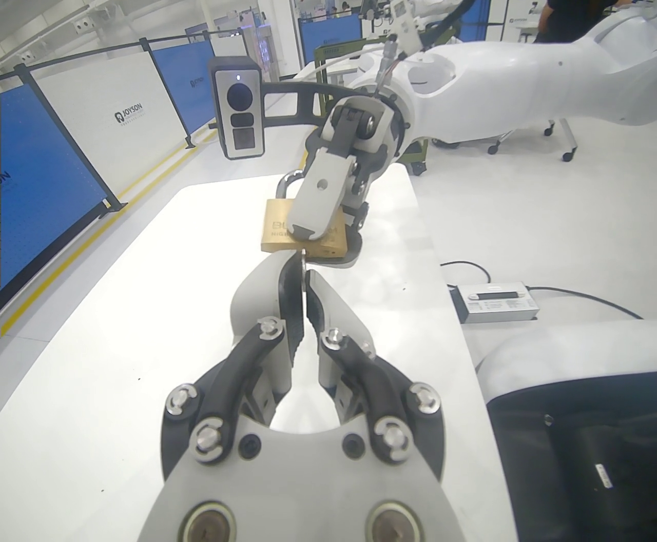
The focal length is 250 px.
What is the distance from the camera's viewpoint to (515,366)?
47.9 centimetres

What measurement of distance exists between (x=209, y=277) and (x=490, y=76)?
1.417ft

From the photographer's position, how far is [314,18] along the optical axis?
381.2 cm

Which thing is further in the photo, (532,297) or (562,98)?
(532,297)

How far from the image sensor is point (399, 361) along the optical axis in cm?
26.2

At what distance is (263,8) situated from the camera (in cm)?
364.7

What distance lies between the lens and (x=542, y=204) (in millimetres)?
1317

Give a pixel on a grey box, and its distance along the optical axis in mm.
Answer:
(495, 303), 869 mm

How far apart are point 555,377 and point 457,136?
0.495m

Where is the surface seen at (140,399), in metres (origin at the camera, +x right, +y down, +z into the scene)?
(-0.198, 0.146, 0.276)

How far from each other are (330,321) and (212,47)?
4.721m

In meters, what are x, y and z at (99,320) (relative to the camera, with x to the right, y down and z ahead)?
(-0.336, 0.075, 0.375)

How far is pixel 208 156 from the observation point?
2.730m

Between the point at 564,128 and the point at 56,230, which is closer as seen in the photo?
the point at 56,230

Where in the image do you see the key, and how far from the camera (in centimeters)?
[304, 259], 12.5 centimeters

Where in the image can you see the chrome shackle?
(286, 184)

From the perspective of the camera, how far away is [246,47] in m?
3.984

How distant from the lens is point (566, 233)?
114.3cm

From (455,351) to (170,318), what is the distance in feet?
1.223

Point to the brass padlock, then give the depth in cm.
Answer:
(279,230), 12.5 cm

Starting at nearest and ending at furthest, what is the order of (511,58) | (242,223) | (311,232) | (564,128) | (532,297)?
(311,232)
(511,58)
(242,223)
(532,297)
(564,128)
